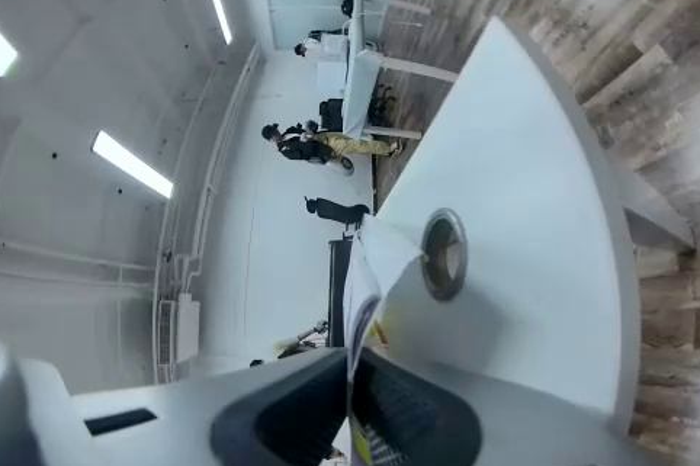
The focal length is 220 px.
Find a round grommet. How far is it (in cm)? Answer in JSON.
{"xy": [443, 253], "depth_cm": 15.4}
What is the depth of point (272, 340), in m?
3.163
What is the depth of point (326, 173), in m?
3.793
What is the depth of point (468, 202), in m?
0.123
